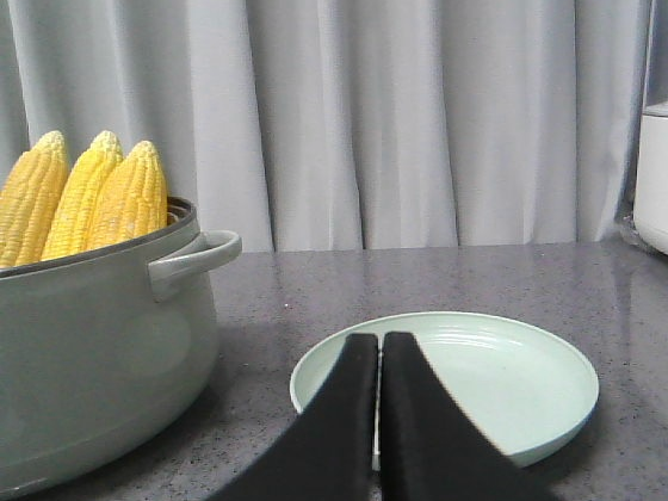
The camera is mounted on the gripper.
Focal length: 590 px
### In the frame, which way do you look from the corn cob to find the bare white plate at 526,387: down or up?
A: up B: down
B

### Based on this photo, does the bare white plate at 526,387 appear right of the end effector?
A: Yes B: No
A

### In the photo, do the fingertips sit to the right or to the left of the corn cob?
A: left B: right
B

